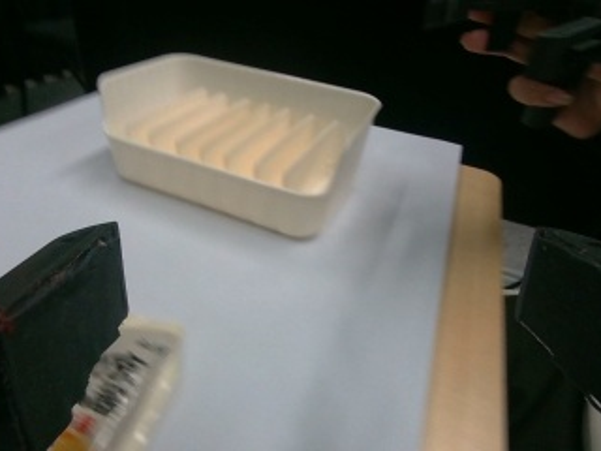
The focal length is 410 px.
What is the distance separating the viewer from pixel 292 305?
0.945 feet

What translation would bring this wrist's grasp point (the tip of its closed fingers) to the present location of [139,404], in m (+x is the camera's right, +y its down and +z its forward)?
(-0.088, 0.085, 0.093)

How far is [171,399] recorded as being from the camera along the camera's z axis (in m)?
0.22

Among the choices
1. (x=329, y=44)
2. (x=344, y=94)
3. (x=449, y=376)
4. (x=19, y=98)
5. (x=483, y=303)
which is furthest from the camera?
(x=19, y=98)

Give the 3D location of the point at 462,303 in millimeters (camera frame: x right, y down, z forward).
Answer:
(121, 58, 309)

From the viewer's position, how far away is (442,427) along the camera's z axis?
0.23 meters

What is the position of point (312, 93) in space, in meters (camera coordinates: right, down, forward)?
(0.012, -0.132, 0.406)

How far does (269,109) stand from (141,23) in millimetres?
1099

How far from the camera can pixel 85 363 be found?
0.07 metres

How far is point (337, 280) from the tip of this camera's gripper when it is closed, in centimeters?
20.4

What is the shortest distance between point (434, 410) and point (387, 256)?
13.5 centimetres

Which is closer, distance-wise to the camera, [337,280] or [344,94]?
[337,280]

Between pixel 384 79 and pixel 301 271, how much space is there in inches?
26.14

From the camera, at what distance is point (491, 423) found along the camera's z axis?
0.766 feet

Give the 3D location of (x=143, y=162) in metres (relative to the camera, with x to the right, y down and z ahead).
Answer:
(-0.141, -0.056, 0.360)

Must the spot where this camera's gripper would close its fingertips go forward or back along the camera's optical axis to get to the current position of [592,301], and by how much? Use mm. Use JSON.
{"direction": "back", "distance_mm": 43}

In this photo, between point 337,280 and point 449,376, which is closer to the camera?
point 449,376

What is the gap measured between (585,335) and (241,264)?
0.26 metres

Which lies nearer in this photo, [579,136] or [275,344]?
[275,344]

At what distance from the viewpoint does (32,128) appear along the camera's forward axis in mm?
464

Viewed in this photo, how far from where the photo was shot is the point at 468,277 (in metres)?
0.34

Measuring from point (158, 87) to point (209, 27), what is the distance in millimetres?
837

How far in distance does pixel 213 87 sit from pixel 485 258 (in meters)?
0.32

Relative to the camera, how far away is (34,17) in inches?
85.57

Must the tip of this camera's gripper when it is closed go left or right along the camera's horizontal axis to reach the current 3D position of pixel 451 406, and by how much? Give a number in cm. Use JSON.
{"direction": "right", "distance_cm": 8.3}

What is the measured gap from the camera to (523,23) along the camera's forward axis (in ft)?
0.94

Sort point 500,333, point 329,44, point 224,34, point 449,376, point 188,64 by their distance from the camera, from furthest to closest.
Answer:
point 224,34 → point 329,44 → point 188,64 → point 500,333 → point 449,376
